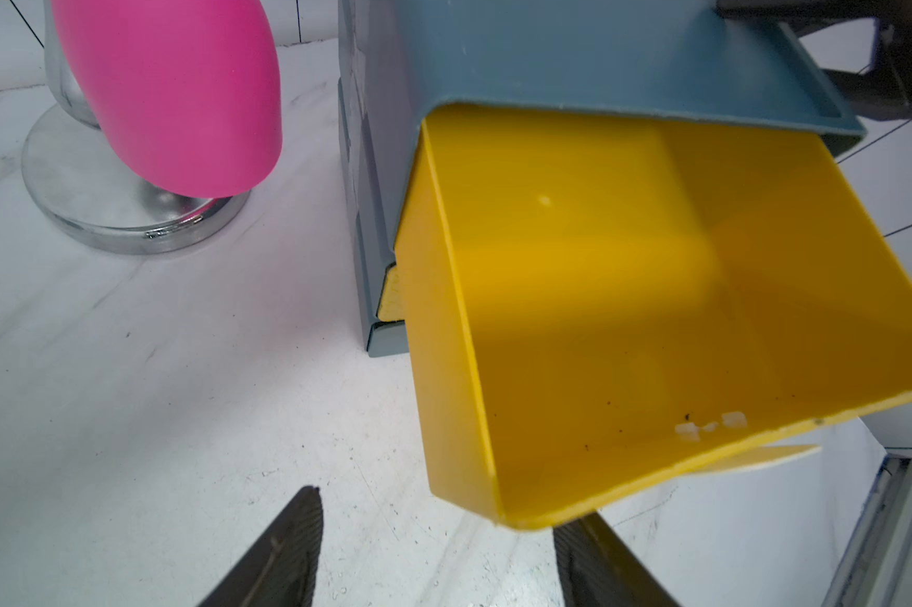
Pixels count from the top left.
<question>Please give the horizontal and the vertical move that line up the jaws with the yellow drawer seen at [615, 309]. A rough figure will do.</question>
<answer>That's 9 cm to the right and 1 cm up.</answer>
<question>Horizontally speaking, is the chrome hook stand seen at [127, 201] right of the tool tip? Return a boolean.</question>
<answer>False</answer>
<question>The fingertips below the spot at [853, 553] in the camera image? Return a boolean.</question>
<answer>False.</answer>
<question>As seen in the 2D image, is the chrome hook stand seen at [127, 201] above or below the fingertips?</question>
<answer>In the 2D image, the chrome hook stand seen at [127, 201] is above the fingertips.</answer>
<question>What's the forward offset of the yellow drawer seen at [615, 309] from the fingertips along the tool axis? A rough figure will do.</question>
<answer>Something like 9 cm.</answer>
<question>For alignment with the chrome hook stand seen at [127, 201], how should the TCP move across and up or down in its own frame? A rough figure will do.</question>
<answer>In the gripper's frame, pointing the fingers straight at the chrome hook stand seen at [127, 201] calls for a shift of 22 cm to the left and 3 cm up.</answer>
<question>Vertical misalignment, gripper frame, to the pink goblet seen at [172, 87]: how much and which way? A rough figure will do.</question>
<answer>Around 9 cm up, I think.</answer>
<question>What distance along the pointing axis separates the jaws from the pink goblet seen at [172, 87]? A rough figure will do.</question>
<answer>Close to 9 cm.</answer>
